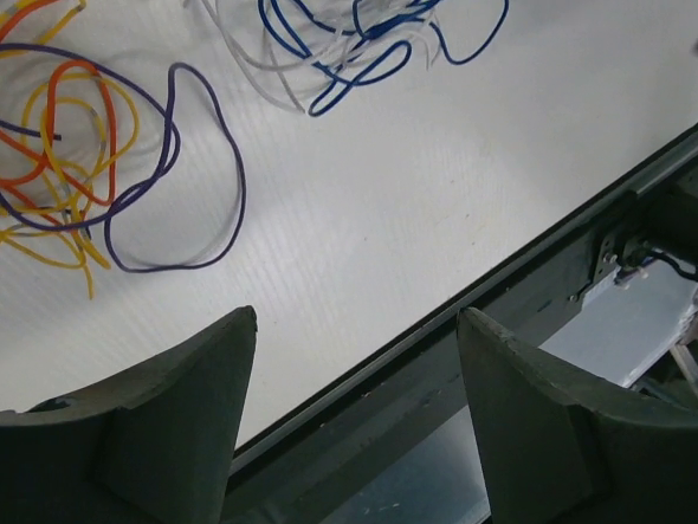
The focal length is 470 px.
Q: Verify: the black base rail at pixel (547, 280) has smaller depth from the camera than the spot at pixel (325, 316). True or false?
A: False.
Q: Distance of the spot at pixel (510, 497) from the lens?
A: Roughly 9.6 centimeters.
Q: The spot at pixel (317, 460) vs the spot at pixel (576, 432), which is nearer the lens?
A: The spot at pixel (576, 432) is closer to the camera.
Q: the spot at pixel (394, 473) further from lens than the spot at pixel (492, 356)
True or false?
A: True.
Q: i need the depth for the spot at pixel (549, 411)
A: I'd say 7.5 centimeters.
Q: what's the real distance the spot at pixel (325, 316) to the spot at pixel (510, 497)
A: approx 19.0 centimeters
